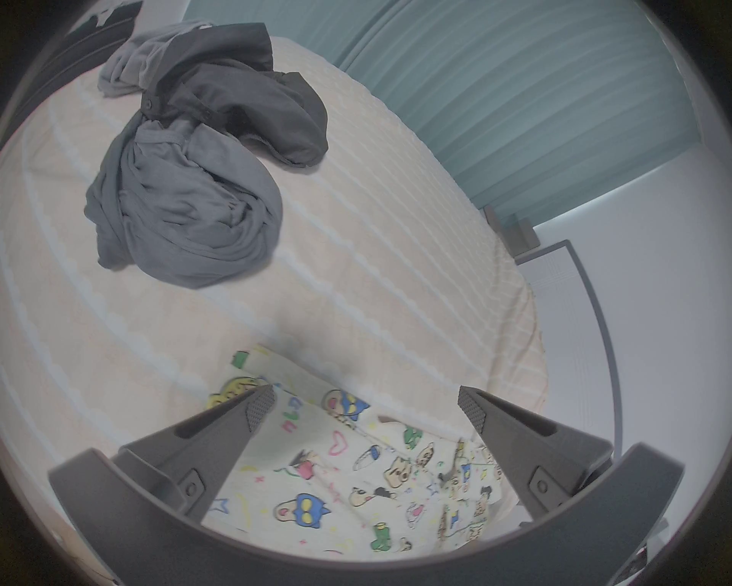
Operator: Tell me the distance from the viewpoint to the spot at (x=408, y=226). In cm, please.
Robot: 40.9 centimeters
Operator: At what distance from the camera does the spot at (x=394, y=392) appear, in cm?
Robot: 24.6 centimeters
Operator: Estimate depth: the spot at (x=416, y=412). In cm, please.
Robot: 25.9 centimeters
